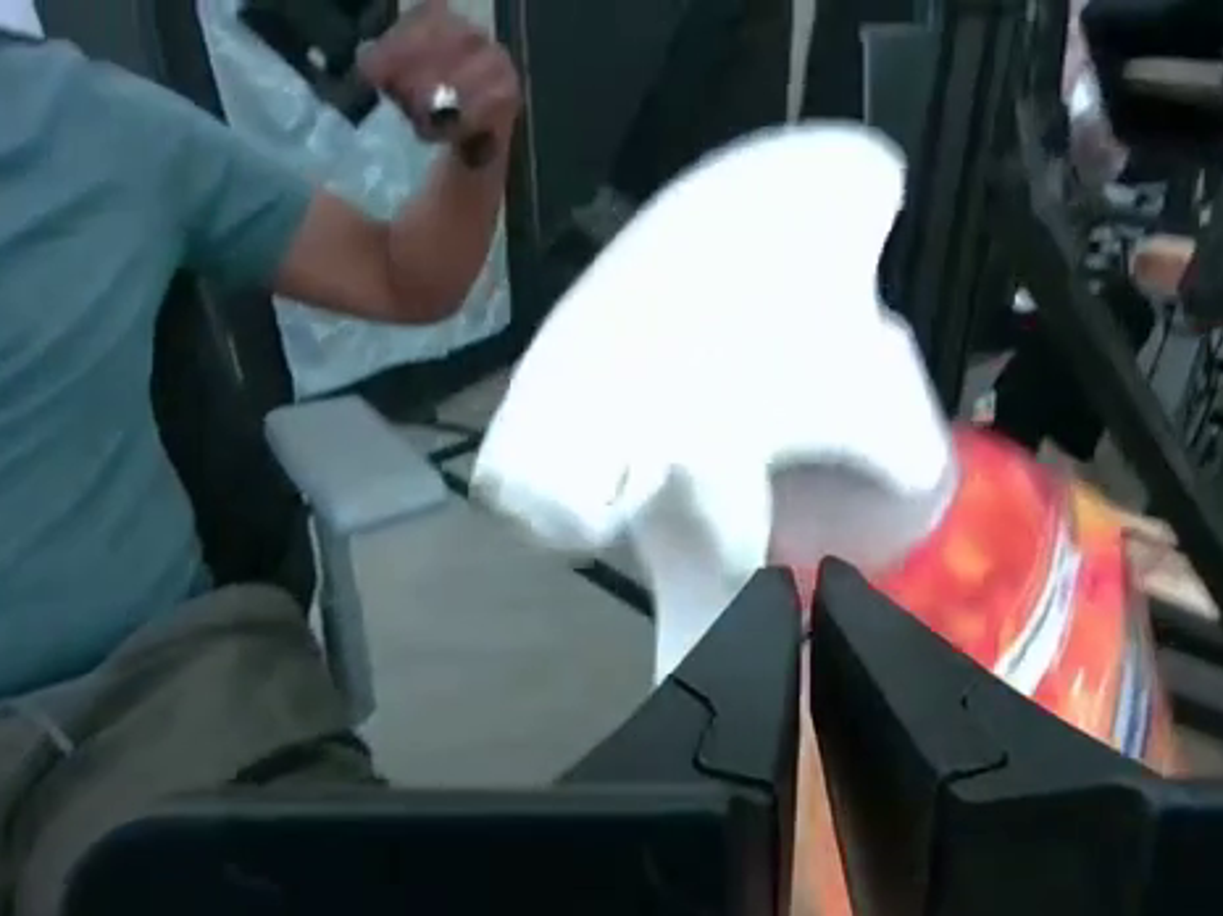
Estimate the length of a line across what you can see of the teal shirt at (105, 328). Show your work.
Real size ≈ 44.1 cm
Endpoints: (105, 67), (105, 654)
Apparent size = 654 - 67 = 587 px
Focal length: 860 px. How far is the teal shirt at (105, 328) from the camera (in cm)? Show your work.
Distance from the camera = focal length × real size / apparent size = 860 × 44.1 / 587 = 64.6 cm
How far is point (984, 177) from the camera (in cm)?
37.5
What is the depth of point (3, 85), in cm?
58.7
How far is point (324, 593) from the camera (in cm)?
81.2
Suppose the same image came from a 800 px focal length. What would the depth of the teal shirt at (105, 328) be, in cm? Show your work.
Distance from the camera = focal length × real size / apparent size = 800 × 44.1 / 587 = 60.1 cm
